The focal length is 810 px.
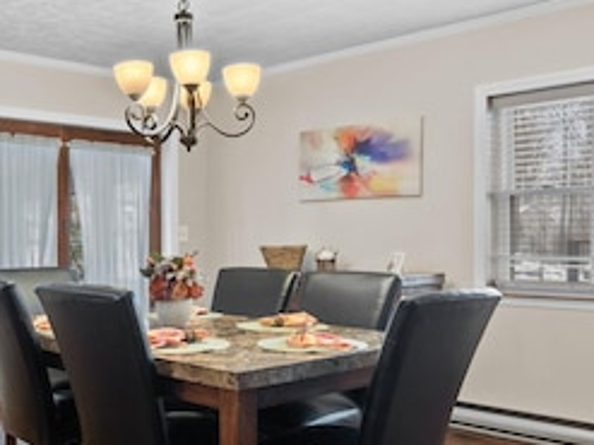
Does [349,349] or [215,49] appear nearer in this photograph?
[349,349]

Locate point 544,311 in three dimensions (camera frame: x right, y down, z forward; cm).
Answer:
(130, 48, 447)

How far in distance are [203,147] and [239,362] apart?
4.05 meters

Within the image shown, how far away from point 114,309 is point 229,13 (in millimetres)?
2552

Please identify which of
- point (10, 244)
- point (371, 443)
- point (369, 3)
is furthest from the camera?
point (10, 244)

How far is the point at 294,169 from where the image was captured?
5.62 m

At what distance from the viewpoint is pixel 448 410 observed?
2.49 metres

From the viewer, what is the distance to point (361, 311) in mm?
3465

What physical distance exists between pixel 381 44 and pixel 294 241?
1.42 m

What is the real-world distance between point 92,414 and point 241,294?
1517 mm

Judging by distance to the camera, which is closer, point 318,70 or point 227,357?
point 227,357

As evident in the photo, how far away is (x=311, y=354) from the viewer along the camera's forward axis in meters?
2.45

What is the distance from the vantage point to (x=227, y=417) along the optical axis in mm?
2202

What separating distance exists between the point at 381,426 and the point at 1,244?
3.57 metres

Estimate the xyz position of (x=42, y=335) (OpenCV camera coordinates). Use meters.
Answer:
(-0.97, 0.43, 2.96)

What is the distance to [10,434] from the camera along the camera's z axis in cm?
304

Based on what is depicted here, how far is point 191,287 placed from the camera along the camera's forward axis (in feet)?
9.94

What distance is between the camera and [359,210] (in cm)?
523

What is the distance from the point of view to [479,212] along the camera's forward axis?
4684 millimetres

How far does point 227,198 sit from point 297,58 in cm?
117

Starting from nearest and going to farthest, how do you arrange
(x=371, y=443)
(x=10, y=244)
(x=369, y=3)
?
(x=371, y=443) < (x=369, y=3) < (x=10, y=244)

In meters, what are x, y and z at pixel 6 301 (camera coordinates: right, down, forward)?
(-1.02, 0.28, 2.73)
